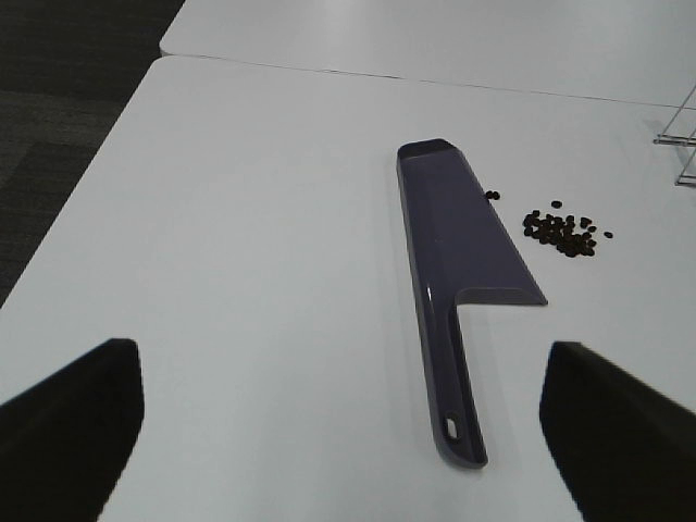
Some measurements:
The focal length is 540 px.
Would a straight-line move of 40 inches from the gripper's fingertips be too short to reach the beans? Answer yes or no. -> no
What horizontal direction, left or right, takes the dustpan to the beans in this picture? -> right
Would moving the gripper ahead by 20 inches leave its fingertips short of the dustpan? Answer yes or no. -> no
